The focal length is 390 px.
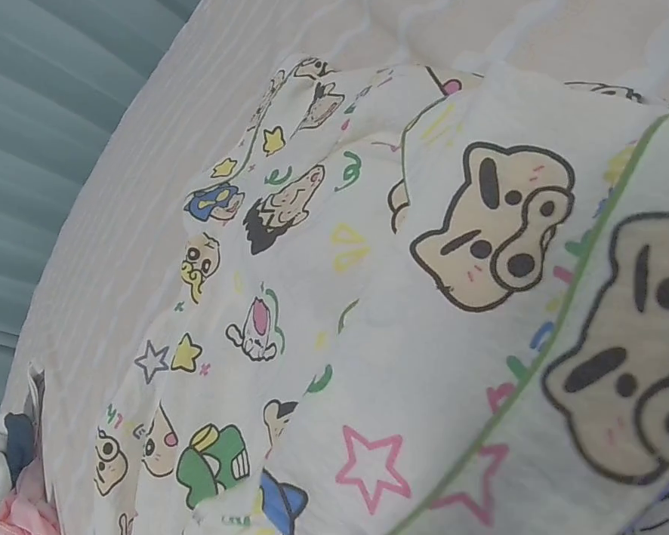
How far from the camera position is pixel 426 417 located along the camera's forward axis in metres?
0.093

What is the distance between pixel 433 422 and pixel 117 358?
361mm

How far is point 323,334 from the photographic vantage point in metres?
0.162

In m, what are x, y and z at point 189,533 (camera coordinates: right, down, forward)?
(-0.088, 0.139, 0.181)

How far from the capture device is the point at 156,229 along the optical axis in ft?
1.316

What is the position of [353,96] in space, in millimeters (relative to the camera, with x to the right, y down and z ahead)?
(8, -90, 207)

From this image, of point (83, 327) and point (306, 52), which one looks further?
point (83, 327)

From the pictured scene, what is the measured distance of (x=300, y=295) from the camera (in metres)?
0.182

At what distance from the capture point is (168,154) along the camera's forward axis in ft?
1.615

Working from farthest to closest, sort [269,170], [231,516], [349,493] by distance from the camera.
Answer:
1. [269,170]
2. [231,516]
3. [349,493]

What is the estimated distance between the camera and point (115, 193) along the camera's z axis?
650 mm

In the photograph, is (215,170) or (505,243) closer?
(505,243)

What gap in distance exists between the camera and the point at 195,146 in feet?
1.397

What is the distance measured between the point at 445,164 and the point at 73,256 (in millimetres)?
829

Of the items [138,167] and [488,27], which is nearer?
[488,27]

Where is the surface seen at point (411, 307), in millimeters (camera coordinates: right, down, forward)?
(22, 11, 110)

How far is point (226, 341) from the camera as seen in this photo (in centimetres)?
22.0

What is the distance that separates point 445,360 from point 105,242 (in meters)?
0.600

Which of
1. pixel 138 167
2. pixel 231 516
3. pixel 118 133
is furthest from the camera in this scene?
pixel 118 133

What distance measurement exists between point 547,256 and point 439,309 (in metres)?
0.032

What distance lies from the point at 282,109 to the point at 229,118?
0.128 m

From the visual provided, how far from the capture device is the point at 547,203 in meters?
0.097

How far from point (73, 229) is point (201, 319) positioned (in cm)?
83.2
